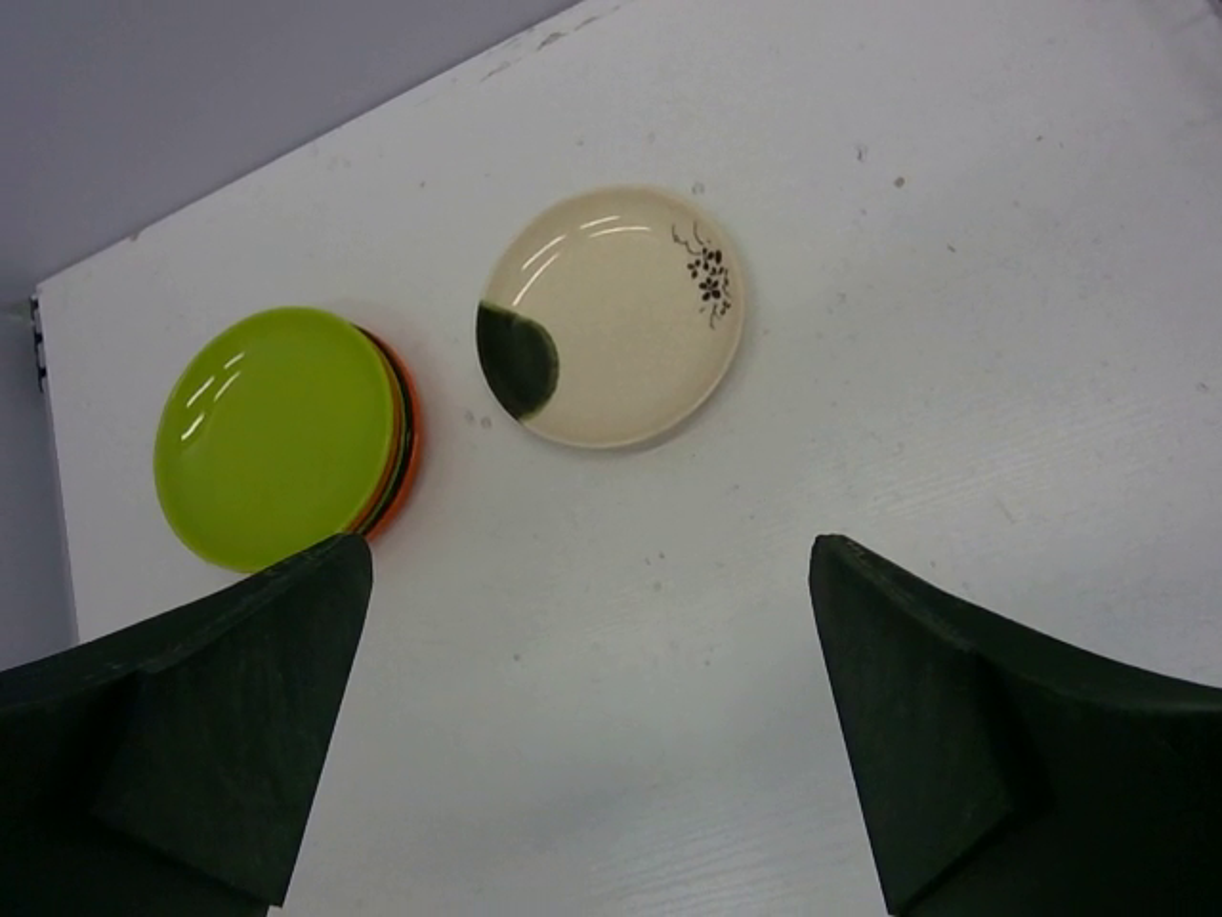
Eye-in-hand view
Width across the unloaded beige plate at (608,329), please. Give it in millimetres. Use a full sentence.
Width-wise, the unloaded beige plate at (608,329) comes in at 150 millimetres.

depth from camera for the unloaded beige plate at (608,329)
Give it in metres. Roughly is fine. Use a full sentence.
From the viewpoint of this photo, the unloaded beige plate at (608,329) is 0.42 metres away.

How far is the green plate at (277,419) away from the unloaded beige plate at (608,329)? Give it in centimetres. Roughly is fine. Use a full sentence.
A string stretched from the green plate at (277,419) to the unloaded beige plate at (608,329) would measure 20 centimetres.

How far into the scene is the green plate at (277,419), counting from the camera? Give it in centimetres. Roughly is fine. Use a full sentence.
The green plate at (277,419) lies at roughly 43 centimetres from the camera.

